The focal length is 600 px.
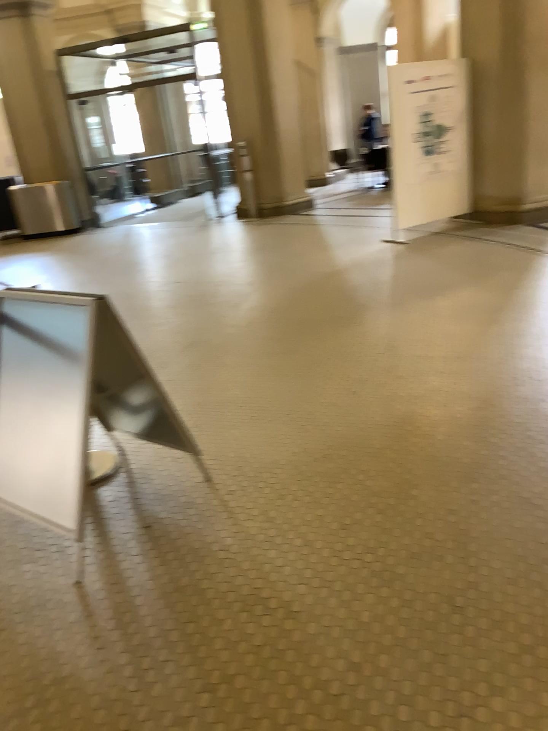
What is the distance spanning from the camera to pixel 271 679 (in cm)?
175

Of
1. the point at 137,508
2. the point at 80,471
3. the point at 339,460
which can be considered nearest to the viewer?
the point at 80,471

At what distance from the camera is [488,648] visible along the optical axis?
1.77 meters

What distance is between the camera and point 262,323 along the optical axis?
4891 millimetres

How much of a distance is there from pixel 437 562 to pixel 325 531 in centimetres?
44

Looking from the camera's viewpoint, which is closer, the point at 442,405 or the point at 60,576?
the point at 60,576

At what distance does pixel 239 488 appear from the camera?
2.71 metres

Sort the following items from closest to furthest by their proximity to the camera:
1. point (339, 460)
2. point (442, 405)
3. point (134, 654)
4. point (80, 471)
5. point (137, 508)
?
point (134, 654)
point (80, 471)
point (137, 508)
point (339, 460)
point (442, 405)

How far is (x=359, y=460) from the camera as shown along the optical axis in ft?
9.25

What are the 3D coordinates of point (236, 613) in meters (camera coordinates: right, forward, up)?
(-0.13, 2.01, -0.84)

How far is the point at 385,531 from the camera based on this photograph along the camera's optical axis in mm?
2318

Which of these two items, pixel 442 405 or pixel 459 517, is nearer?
pixel 459 517

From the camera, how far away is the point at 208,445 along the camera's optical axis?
10.2ft

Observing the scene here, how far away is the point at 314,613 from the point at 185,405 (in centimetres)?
186

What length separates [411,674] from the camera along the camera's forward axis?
67.8 inches

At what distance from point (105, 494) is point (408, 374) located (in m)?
1.89

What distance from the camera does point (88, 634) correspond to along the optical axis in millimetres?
2012

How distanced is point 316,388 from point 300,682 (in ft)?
6.68

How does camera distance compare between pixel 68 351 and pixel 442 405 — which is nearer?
pixel 68 351

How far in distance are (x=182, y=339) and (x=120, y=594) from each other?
271cm

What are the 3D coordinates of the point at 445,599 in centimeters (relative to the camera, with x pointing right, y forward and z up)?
(55, 196, -77)

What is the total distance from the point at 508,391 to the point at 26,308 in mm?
2473

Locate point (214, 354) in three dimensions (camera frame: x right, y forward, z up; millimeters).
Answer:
(-439, 4344, 67)
